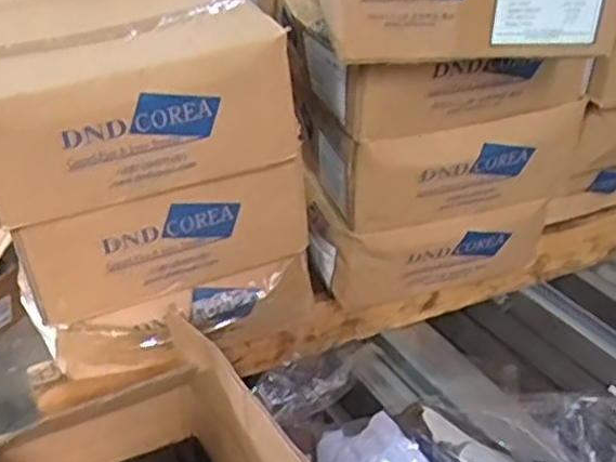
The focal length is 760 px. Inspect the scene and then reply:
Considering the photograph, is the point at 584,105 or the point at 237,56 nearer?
the point at 237,56

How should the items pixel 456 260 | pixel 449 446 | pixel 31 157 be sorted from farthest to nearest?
1. pixel 456 260
2. pixel 449 446
3. pixel 31 157

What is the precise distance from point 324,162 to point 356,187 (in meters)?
0.110

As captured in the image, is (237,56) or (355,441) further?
(355,441)

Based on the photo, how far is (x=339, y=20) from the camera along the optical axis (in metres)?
0.722

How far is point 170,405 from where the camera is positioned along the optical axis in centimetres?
97.5

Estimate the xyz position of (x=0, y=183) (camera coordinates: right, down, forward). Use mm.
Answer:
(-284, -44, 691)

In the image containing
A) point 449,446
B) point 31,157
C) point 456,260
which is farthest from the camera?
point 456,260

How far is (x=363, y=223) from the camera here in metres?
0.908

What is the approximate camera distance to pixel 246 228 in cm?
83.8

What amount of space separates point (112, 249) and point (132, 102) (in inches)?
6.47

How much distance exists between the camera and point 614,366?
107.3 cm

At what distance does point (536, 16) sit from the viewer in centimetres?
71.6

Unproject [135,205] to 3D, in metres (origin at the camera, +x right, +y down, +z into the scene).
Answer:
(-0.173, -0.026, 0.756)

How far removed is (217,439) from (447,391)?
311 millimetres

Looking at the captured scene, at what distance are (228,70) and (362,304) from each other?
43.4 centimetres

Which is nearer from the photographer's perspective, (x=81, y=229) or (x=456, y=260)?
(x=81, y=229)

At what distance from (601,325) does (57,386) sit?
0.767 m

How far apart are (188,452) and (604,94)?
2.199ft

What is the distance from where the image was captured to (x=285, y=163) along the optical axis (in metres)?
0.790

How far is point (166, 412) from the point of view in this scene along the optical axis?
3.190ft

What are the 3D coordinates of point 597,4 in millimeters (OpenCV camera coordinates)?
(265, -207, 708)

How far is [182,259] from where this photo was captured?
2.673ft
